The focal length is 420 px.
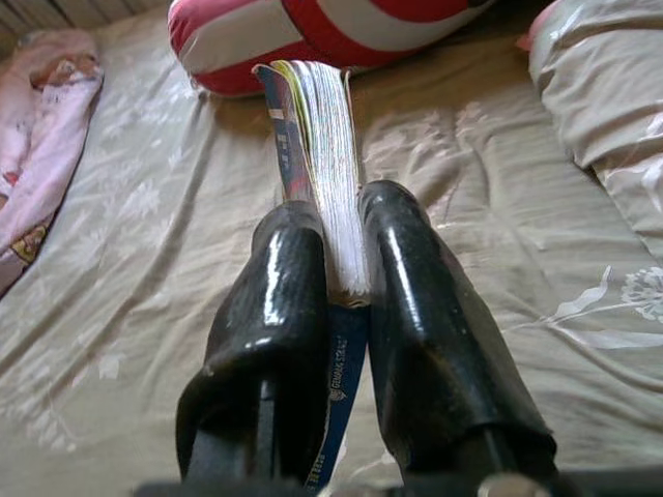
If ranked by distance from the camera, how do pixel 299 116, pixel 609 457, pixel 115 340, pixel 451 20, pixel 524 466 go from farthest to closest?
pixel 451 20 > pixel 115 340 > pixel 609 457 > pixel 299 116 > pixel 524 466

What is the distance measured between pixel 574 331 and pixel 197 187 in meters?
0.559

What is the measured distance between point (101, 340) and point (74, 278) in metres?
0.147

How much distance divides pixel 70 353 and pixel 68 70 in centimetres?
82.3

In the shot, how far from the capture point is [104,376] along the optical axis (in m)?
0.494

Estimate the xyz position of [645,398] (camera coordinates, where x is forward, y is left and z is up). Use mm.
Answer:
(322, -253, -120)

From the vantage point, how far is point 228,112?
0.793 meters

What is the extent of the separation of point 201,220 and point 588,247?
1.641 ft

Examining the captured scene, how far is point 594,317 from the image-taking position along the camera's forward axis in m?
0.368

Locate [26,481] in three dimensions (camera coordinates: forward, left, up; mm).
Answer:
(439, 313, -249)

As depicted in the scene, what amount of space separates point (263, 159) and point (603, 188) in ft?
1.541

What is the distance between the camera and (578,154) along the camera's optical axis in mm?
462

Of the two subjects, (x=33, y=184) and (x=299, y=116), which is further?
(x=33, y=184)

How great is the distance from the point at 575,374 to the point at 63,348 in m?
0.587

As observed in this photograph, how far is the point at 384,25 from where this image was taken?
2.082ft

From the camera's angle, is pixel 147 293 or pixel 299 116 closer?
pixel 299 116

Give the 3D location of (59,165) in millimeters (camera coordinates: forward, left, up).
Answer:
(798, 512, 155)

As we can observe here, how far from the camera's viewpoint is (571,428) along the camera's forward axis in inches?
12.84

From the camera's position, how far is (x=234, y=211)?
2.008 feet

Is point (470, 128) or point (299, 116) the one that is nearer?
point (299, 116)

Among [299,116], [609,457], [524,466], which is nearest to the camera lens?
[524,466]

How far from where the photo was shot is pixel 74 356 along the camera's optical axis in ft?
1.724

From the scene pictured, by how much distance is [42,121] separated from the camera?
90.7cm
